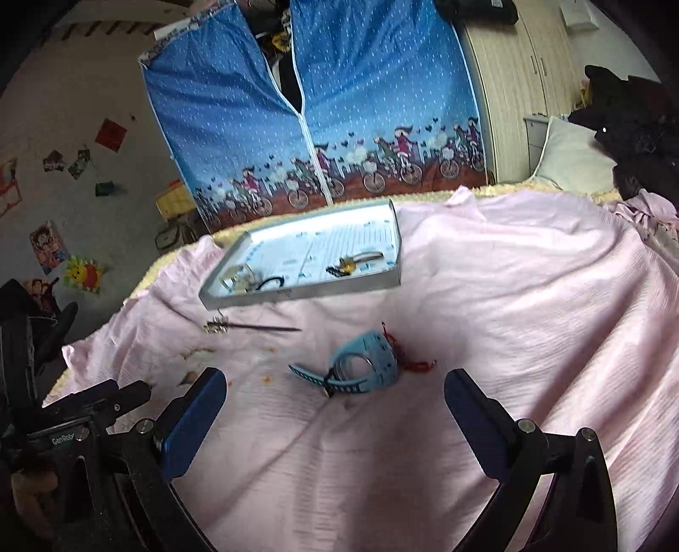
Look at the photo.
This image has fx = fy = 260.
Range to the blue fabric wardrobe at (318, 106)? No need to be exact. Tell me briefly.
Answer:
The camera is 89 cm from the blue fabric wardrobe at (318, 106).
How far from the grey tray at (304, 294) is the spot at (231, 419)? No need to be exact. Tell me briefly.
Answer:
approx 21 cm
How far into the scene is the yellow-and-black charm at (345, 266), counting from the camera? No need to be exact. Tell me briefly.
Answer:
39 cm, roughly.
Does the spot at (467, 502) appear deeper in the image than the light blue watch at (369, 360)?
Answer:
No.
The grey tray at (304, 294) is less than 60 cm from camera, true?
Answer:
Yes.
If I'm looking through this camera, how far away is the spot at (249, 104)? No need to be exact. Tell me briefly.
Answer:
90 cm or so.
